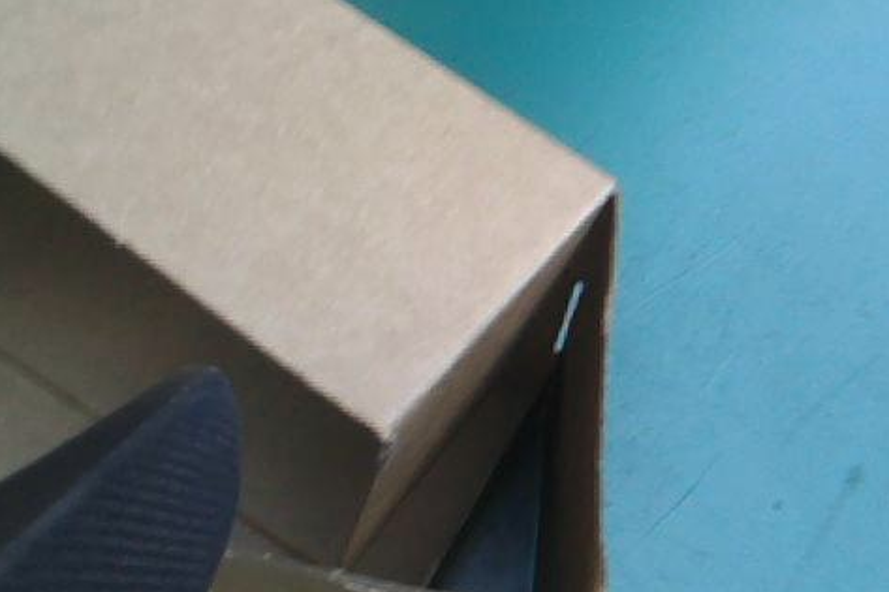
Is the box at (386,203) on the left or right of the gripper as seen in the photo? left
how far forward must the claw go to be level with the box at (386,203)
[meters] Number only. 0.126
